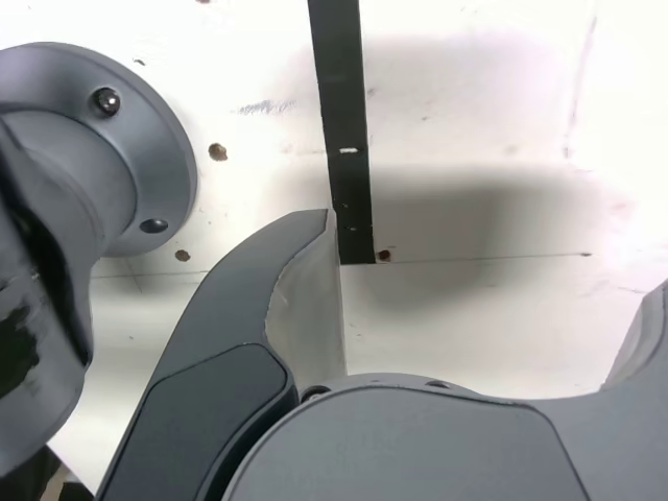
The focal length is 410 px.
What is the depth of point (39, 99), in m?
0.16
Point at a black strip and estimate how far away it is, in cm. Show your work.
Location: (344, 137)
Opposite edges: (323, 133), (366, 129)
Apparent size = √((366 − 323)² + (133 − 129)²) = 43 px
Physical size ≈ 2.0 cm
Depth = focal length × physical size / apparent size = 410 × 2.0 / 43 = 19.1 cm
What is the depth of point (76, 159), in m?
0.15
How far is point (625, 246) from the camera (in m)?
0.22
